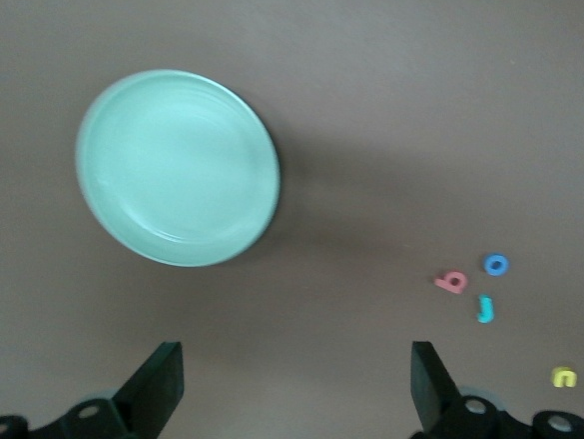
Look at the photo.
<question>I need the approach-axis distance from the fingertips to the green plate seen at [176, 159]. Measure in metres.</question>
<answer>Still 0.243 m.</answer>
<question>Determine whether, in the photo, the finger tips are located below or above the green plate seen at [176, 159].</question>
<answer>In the photo, the finger tips are below the green plate seen at [176, 159].</answer>
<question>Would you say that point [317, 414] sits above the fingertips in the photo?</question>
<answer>No.</answer>
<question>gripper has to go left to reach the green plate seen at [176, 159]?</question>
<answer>Yes</answer>
